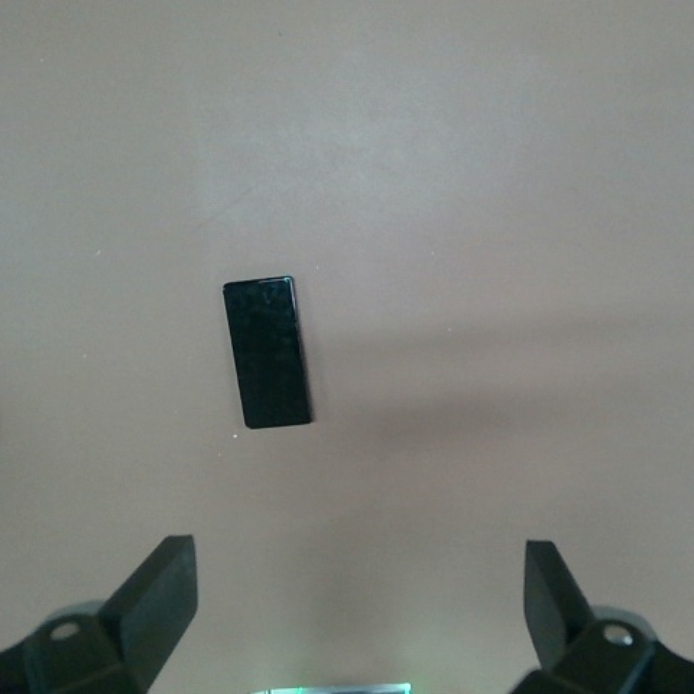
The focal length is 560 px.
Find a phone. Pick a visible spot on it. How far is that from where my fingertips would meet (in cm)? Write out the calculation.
Where the fingertips would meet: pixel (365, 552), depth ~ 16.4 cm
Phone: pixel (259, 304), depth ~ 57.3 cm
Ahead = object depth - fingertip depth = 57.3 - 16.4 = 40.9 cm
Right of the fingertips ~ -13.6 cm
Down from the fingertips ~ -10.6 cm
Distance = sqrt(ahead**2 + right**2 + down**2) = sqrt(40.9**2 + (-13.6)**2 + (-10.6)**2) = 44.4 cm
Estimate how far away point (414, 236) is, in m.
0.562
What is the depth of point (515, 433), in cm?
60.4
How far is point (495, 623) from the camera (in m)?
0.652
